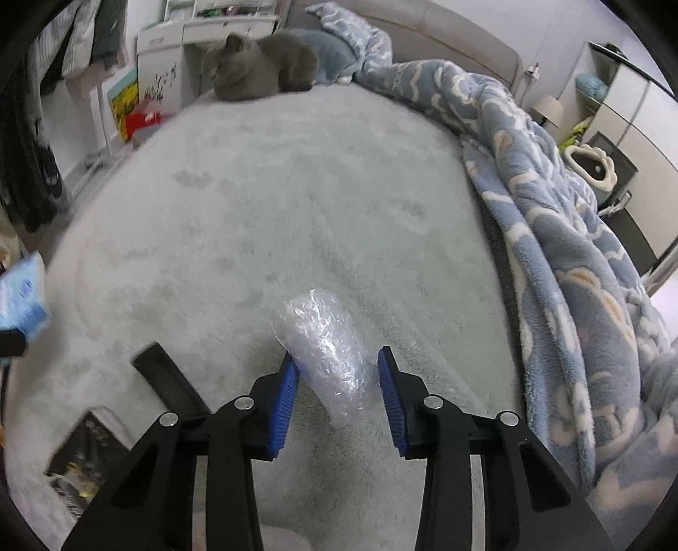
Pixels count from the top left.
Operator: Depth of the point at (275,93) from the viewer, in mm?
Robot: Approximately 423 mm.
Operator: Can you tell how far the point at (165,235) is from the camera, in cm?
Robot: Approximately 17 cm.
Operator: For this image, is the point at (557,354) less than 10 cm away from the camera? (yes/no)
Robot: No.
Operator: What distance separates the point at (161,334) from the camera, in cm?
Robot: Approximately 13 cm.
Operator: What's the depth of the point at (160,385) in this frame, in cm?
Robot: Approximately 11 cm.
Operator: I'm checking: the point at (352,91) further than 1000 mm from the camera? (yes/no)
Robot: No.
